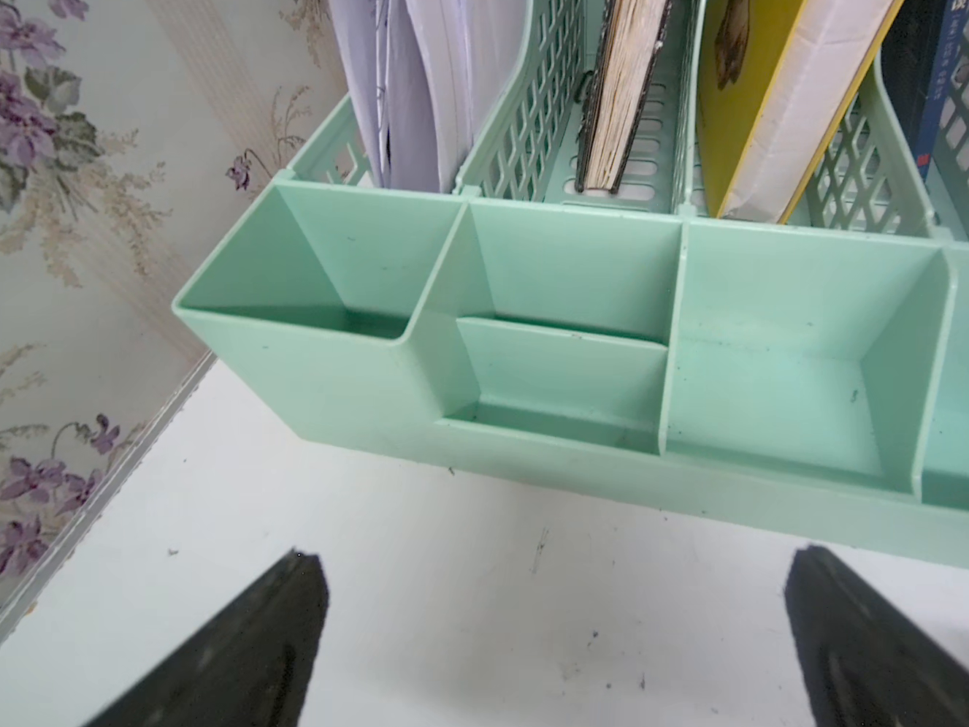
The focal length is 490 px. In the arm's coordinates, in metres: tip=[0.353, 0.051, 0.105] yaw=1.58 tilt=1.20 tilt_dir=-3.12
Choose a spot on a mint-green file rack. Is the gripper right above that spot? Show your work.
Mint-green file rack: at (623, 468)
Where the gripper would land: (575, 655)
Gap right in the picture ≈ 0.019 m
Gap up in the picture ≈ 0.048 m
Picture right, in the arm's axes = (cos(yaw), sin(yaw)) = (cos(1.58), sin(1.58)) = (-0.009, 1.000)
Picture up, in the arm's axes = (-sin(yaw), cos(yaw)) = (-1.000, -0.009)
Move = gap right × picture right + gap up × picture up = 0.019 × (-0.009, 1.000) + 0.048 × (-1.000, -0.009) = (-0.048, 0.019) m
Target = tip + move = (0.353, 0.051) + (-0.048, 0.019) = (0.305, 0.070) m
Distance to move = √((-0.048)² + 0.019²) = 0.052 m
Lined up (within 0.02 m)? 0.052 ≥ 0.02, so no
